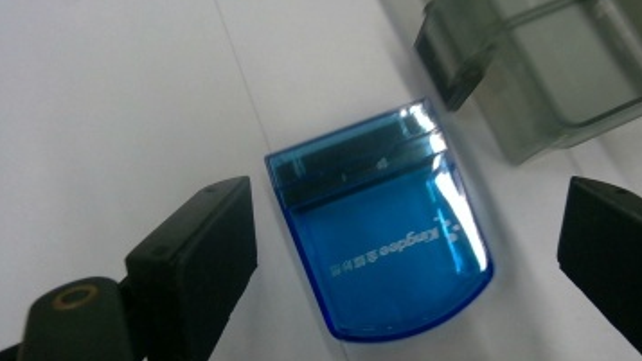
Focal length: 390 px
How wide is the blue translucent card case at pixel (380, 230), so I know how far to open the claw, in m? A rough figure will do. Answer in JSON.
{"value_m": 0.05}
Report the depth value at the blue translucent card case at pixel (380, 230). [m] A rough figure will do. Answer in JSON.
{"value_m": 0.11}
